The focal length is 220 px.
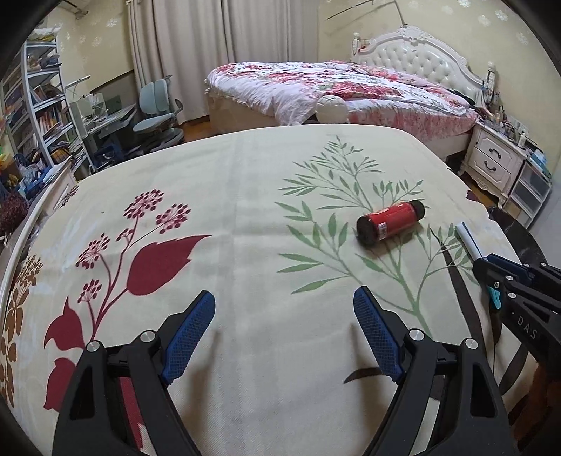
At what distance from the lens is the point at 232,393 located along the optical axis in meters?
0.10

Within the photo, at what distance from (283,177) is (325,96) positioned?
1.401 ft

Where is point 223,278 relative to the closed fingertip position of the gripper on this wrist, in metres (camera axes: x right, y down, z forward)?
(-0.042, -0.005, 0.017)

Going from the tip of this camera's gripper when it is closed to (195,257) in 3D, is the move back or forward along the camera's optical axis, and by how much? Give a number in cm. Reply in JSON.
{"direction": "forward", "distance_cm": 3.1}

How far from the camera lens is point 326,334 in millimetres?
118

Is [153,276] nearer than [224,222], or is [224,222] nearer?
[153,276]

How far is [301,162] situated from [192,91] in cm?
270.4

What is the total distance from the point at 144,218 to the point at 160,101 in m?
2.33

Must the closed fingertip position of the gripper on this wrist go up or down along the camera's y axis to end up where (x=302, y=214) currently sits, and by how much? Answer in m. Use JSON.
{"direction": "up", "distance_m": 0.054}

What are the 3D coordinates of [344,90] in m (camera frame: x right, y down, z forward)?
(0.208, -0.482, 0.571)

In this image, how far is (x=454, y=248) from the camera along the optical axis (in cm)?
15.3

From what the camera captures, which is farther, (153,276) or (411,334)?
(153,276)

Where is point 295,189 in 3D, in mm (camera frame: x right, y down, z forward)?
(13, -46, 213)

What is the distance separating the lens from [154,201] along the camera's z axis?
0.22 m

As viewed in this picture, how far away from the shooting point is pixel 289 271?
5.89 inches

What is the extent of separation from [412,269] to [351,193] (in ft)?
0.32

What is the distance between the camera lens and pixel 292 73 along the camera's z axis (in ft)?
3.14

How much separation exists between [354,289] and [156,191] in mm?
246

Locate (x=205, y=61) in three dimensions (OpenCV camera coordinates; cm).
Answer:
(-91.6, -209.3, 183.0)

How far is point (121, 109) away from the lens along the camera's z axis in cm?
169.5

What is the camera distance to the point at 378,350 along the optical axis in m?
0.08

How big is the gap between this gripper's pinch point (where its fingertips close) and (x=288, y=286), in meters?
0.01

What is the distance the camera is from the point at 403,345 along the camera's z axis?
0.218 feet

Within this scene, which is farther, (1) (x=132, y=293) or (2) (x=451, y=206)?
(2) (x=451, y=206)

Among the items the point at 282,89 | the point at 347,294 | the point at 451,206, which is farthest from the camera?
the point at 282,89

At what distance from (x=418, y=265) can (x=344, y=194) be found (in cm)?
9.9

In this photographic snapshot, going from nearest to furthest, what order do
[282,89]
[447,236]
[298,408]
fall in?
[298,408]
[447,236]
[282,89]
